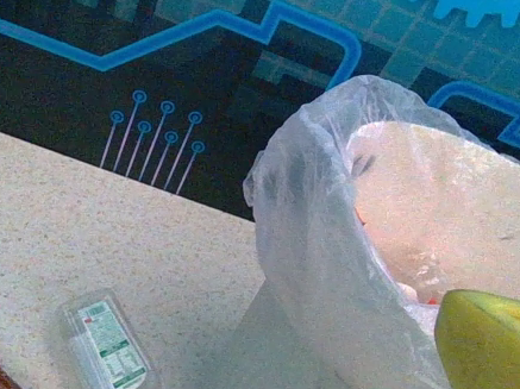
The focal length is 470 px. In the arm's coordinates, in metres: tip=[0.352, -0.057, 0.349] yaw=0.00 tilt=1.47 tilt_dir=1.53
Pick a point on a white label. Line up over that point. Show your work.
White label: pixel (123, 365)
Going straight down, the gripper lands: below the image
Error right in the image ≈ 0.040 m
Error up in the image ≈ 0.149 m
Image right, in the arm's axes = (cos(yaw), sin(yaw)) = (cos(0.00), sin(0.00)) = (1.000, 0.000)
Image up, in the arm's axes = (-sin(yaw), cos(yaw)) = (0.000, 1.000)
Move = error right × image right + error up × image up = 0.040 × (1.000, 0.000) + 0.149 × (0.000, 1.000) = (0.040, 0.149) m
New position = tip + move = (0.352, -0.057) + (0.040, 0.149) = (0.392, 0.092) m
Length of the move = √(0.040² + 0.149²) = 0.154 m
Lined up before moving (within 0.02 m)? 0.154 ≥ 0.02, so no
